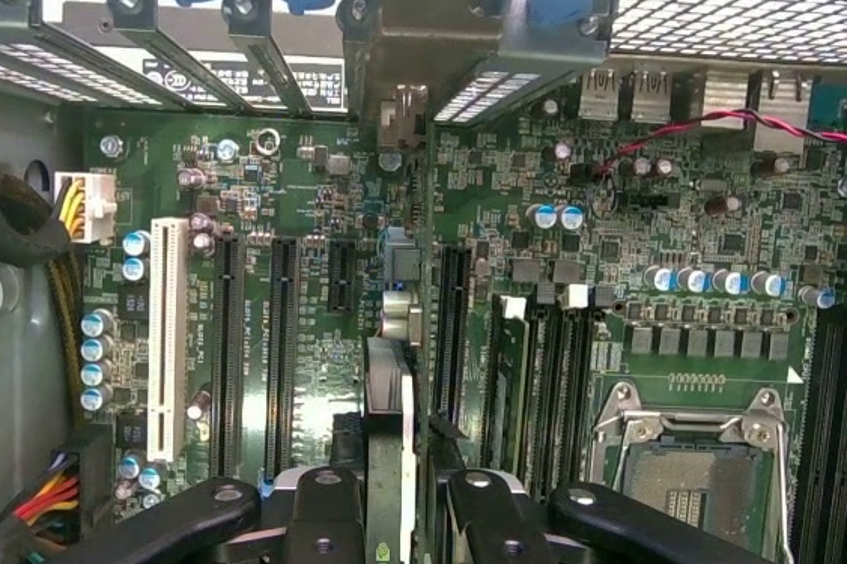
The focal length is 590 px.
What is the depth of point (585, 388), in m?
0.221
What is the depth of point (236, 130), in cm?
21.2
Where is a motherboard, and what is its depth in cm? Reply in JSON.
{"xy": [617, 301], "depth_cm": 21.9}
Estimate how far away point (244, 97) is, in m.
0.186
